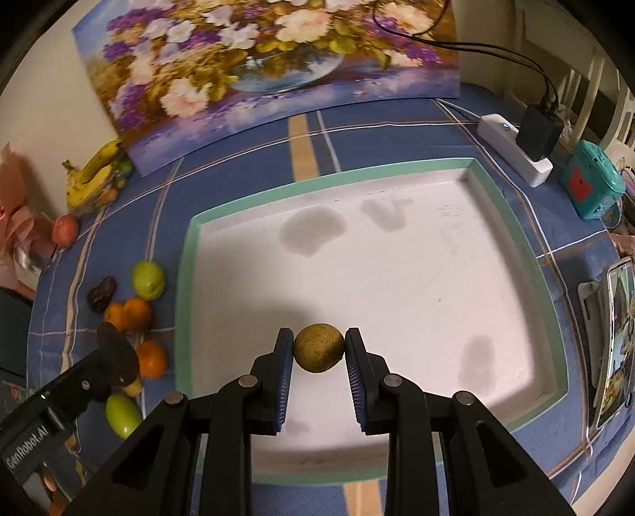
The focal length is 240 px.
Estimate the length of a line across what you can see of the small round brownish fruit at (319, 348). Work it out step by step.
Real span ≈ 2.4 cm
Opposite edges: (319, 323), (319, 373)
Span in pixels = 373 − 323 = 50 px
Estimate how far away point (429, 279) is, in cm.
17.6
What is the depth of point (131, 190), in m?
0.336
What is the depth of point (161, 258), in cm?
24.1
